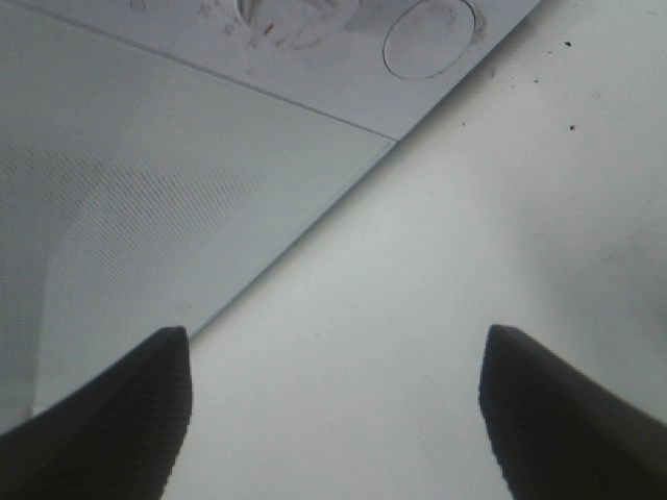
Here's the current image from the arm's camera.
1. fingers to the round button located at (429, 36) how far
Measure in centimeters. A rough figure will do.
around 13 cm
